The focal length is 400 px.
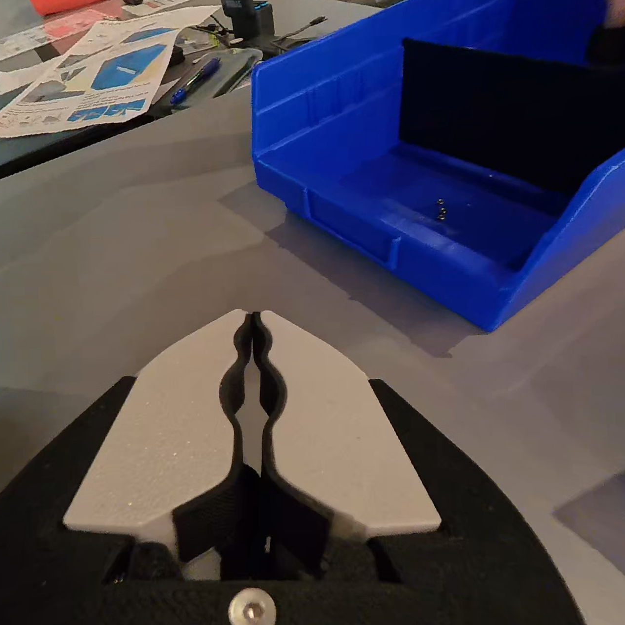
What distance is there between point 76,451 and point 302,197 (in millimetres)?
231

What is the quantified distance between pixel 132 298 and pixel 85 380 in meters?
0.073

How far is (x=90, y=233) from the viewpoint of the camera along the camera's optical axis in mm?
336

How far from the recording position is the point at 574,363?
0.225m

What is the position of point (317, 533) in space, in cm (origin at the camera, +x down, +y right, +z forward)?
(3.8, 0.0, 6.6)

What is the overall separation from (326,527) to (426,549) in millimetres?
15

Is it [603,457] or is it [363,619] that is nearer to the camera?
[363,619]

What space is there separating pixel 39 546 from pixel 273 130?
295 mm

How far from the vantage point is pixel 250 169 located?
389 millimetres

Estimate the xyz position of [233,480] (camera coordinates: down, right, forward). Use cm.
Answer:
(3.0, -1.5, 6.8)

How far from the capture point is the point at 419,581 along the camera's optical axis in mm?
57

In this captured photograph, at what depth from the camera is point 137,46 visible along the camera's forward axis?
2.061ft

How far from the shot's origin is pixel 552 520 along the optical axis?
0.172 metres

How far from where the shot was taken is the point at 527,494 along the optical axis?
17.9cm

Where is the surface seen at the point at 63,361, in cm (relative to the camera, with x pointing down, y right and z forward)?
(3.3, -16.7, 23.8)

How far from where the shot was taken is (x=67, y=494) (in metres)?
0.060

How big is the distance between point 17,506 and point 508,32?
19.79 inches

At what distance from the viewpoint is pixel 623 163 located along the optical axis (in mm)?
166

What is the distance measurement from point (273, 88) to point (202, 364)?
248mm
